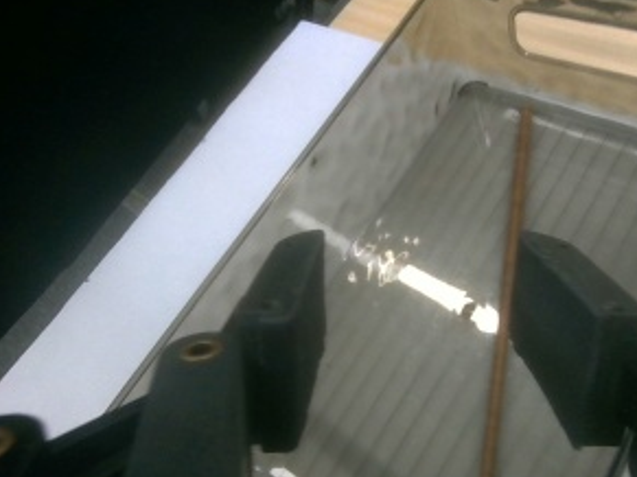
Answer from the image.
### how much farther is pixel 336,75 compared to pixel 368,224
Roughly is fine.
7 cm

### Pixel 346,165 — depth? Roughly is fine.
23 cm

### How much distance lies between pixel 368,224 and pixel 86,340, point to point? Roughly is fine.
19 cm

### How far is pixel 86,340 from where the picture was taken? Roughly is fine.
32 cm

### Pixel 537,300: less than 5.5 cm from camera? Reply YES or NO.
NO

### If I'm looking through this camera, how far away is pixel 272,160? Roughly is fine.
32 cm

